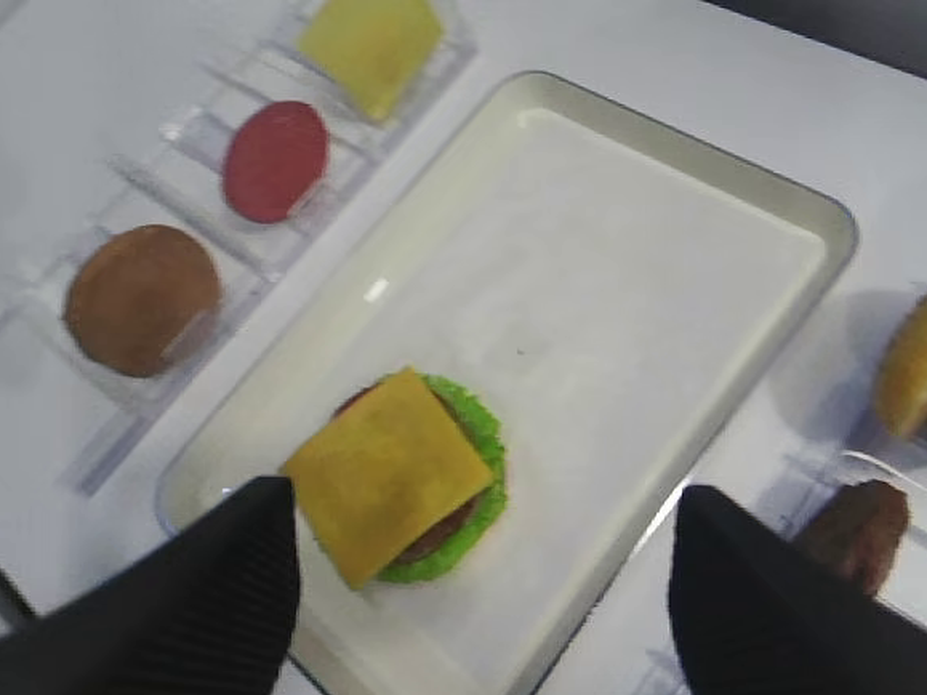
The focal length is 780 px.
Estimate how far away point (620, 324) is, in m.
0.458
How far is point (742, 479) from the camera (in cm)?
40.9
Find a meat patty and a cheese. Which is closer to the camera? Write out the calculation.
Meat patty: at (852, 537), depth ≈ 30.8 cm
Cheese: at (393, 465), depth ≈ 40.6 cm
Comparison: 30.8 < 40.6
Closer to the camera: meat patty
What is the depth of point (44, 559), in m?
0.503
